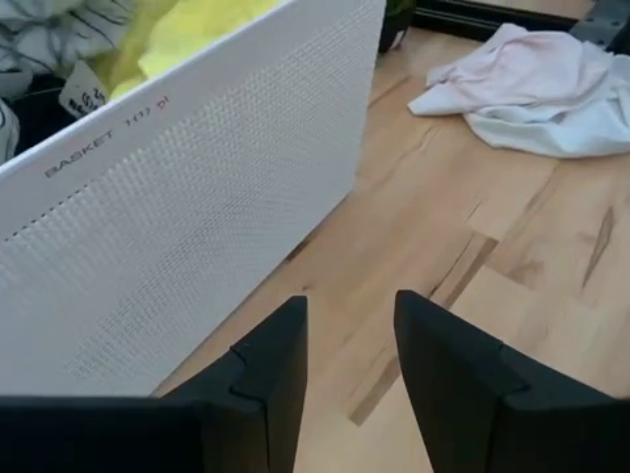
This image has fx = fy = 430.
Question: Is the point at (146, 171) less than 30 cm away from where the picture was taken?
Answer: Yes.

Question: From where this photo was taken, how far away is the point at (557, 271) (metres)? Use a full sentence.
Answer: Relative to the camera, the point at (557, 271) sits at a depth of 0.342 m.

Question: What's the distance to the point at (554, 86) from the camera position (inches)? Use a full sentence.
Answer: From the lens, the point at (554, 86) is about 17.2 in away.

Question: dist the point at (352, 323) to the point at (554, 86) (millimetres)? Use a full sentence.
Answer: The point at (352, 323) and the point at (554, 86) are 328 mm apart.

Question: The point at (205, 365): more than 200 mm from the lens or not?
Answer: Yes.

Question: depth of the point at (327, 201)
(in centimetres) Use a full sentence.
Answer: The point at (327, 201) is at a depth of 38.1 cm.

